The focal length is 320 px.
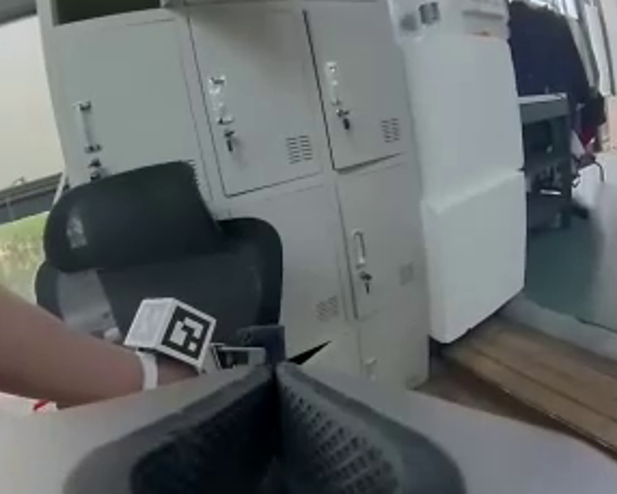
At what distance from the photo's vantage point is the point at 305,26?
28.75 inches

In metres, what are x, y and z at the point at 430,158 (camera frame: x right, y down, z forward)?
(0.387, -0.270, 0.987)

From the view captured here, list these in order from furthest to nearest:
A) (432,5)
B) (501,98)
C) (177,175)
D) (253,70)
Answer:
(501,98) > (432,5) > (253,70) > (177,175)

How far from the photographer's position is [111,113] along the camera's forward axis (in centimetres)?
57.8

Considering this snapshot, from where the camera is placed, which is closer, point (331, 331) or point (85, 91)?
point (85, 91)

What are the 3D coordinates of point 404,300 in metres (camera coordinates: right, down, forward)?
(0.321, 0.183, 1.097)

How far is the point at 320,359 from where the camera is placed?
0.984 meters

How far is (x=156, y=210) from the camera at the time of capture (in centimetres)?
53.8

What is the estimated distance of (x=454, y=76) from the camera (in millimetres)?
950

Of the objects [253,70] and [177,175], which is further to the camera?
[253,70]

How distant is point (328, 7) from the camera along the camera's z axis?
0.746 metres

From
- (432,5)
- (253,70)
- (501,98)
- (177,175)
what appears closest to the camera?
(177,175)

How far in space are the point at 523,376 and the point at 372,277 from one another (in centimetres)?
66.2

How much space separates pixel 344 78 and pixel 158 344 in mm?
779

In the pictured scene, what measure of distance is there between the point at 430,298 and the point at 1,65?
2023 millimetres

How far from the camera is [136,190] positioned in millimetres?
541

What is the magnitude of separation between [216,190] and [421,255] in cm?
71.0

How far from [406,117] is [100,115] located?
0.833 m

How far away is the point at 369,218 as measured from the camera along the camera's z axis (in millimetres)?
948

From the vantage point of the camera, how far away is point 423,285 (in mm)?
1127

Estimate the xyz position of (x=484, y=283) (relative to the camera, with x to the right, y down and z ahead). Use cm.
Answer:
(66.2, 14.7, 119.0)

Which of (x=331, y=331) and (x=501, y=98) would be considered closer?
(x=331, y=331)

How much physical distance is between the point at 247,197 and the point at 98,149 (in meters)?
0.354
